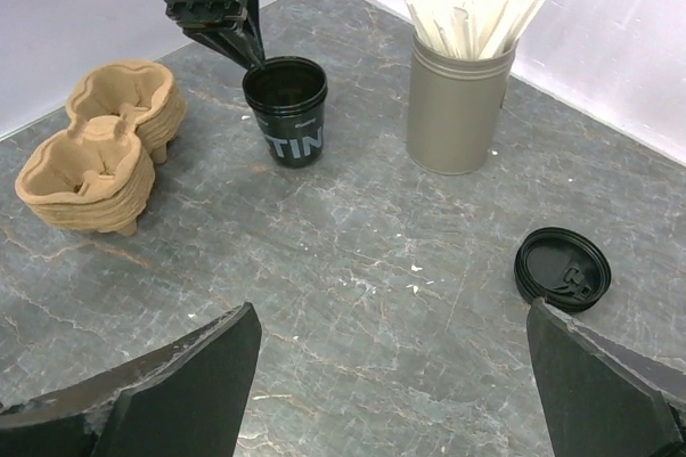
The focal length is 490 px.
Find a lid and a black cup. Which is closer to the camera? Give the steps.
Lid: at (562, 269), depth ≈ 49.7 cm
Black cup: at (284, 86), depth ≈ 55.9 cm
Compare the depths: 49.7 < 55.9
Answer: lid
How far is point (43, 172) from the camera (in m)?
0.476
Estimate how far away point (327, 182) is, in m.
0.581
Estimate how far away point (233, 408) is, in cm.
12.5
